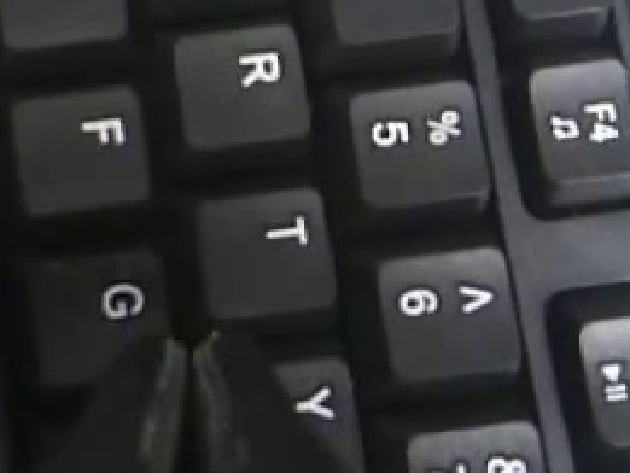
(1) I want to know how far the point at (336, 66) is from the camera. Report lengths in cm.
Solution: Roughly 13.5 cm.
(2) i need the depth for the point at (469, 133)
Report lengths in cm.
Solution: Roughly 13.5 cm.
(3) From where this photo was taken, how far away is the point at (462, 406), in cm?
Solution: Roughly 13.3 cm.
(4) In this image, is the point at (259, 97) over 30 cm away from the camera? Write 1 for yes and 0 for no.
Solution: 0
